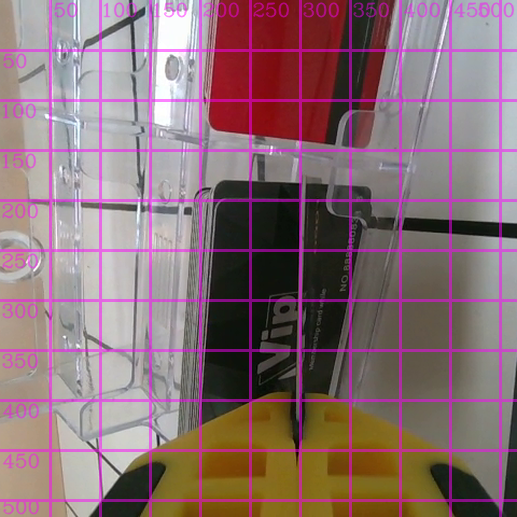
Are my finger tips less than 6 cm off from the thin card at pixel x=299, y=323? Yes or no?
yes
